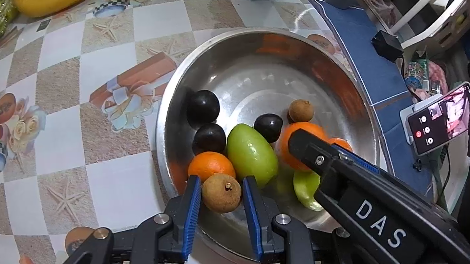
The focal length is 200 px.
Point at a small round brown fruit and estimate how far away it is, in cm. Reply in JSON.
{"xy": [220, 189], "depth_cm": 11.2}
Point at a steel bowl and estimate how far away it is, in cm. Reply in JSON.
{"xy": [255, 70], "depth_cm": 20.8}
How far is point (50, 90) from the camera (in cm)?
16.1
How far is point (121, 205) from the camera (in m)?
0.15
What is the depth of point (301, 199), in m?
0.16
